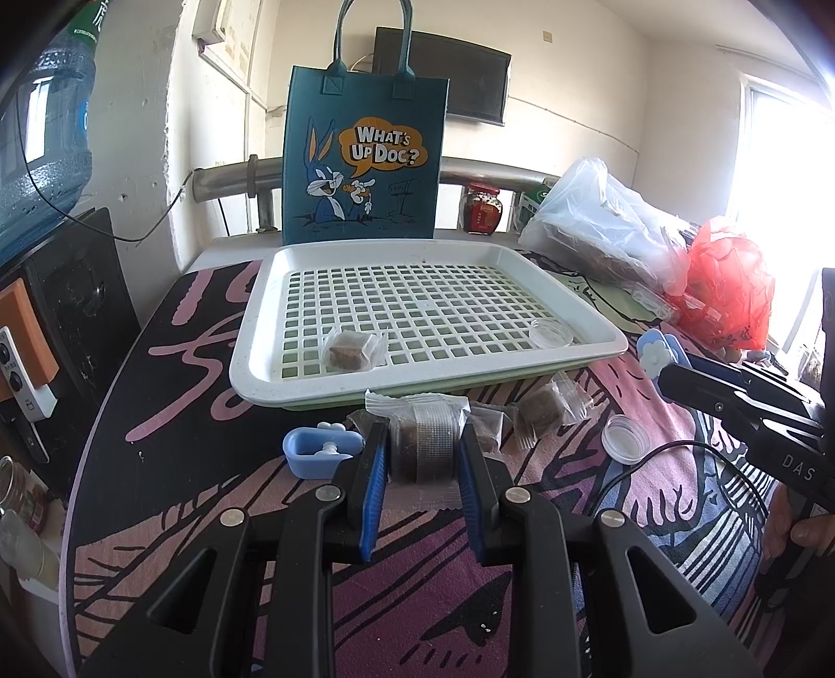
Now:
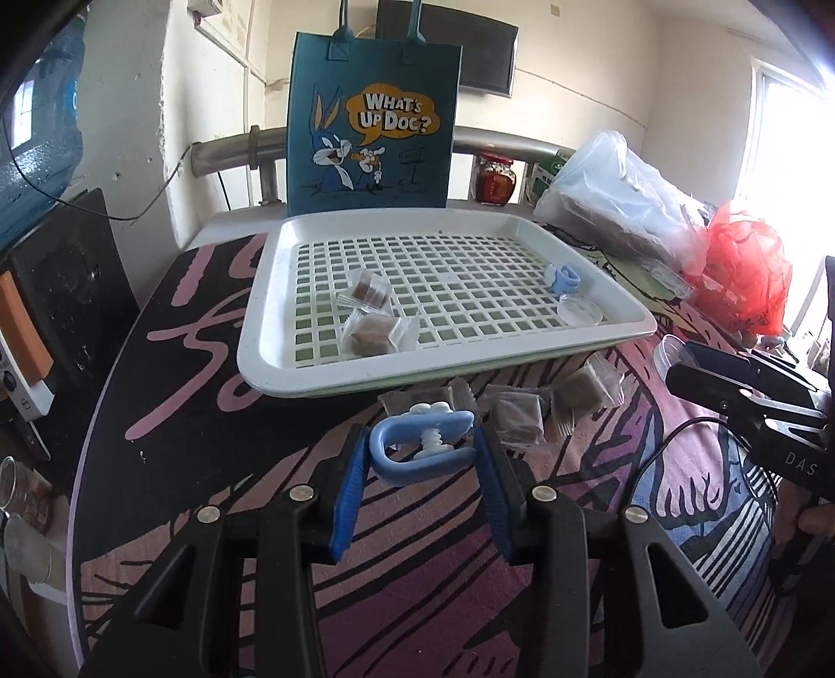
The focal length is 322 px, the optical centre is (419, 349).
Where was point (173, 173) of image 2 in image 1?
[175, 198]
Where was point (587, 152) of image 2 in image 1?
[570, 180]
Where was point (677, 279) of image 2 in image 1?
[658, 301]
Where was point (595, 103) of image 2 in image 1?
[587, 128]
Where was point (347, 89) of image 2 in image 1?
[340, 123]
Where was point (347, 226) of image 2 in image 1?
[336, 256]
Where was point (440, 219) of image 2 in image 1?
[424, 249]
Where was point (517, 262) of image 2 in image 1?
[496, 289]
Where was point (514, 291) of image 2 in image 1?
[489, 317]
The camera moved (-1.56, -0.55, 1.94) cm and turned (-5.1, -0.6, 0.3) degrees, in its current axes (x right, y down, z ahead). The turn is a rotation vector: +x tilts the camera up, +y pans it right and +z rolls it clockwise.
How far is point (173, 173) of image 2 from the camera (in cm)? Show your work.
Match in image 1: (175, 198)
Lens distortion: too large to triangulate
Depth by eye ~ 29.7 cm
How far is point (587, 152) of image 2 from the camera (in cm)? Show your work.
Match in image 1: (570, 180)
Lens distortion: too large to triangulate
Depth by eye ~ 39.7 cm
